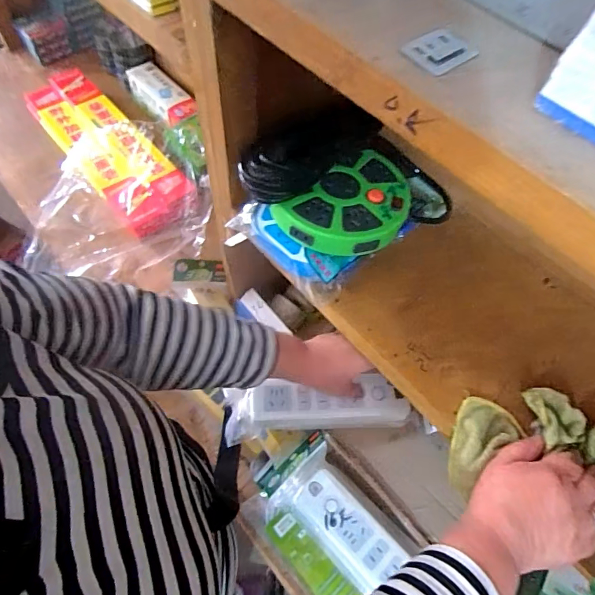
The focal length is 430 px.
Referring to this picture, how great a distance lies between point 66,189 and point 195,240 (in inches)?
11.24

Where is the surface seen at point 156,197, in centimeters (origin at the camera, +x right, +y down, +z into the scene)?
(-27.6, -19.5, 83.8)

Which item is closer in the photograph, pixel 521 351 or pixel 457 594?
pixel 457 594

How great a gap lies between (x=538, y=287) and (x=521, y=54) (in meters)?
0.316

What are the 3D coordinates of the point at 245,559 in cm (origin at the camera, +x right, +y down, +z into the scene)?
(-13.8, 69.9, 114.1)

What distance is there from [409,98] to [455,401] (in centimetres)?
30.2

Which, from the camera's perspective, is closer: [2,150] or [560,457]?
[560,457]

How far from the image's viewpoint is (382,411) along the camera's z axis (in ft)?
1.789

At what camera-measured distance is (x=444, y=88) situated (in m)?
0.245

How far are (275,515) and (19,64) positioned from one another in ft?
4.105

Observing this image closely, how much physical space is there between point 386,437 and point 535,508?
0.233m

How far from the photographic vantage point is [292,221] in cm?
46.2

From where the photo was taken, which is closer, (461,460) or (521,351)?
(461,460)

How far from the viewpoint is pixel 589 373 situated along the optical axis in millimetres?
453

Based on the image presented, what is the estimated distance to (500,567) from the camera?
1.050 ft

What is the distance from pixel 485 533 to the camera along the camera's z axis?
33.4 centimetres

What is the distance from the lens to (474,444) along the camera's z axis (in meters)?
0.403

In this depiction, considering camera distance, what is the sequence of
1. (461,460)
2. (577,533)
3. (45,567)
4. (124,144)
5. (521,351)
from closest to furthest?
(45,567) → (577,533) → (461,460) → (521,351) → (124,144)

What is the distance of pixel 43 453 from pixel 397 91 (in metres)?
0.275

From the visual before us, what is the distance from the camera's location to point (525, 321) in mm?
490

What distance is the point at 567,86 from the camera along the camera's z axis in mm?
221

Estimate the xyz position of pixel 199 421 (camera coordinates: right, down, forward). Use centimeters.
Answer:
(-15.0, 18.9, 65.6)

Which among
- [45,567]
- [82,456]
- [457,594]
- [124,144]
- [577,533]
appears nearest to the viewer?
[45,567]
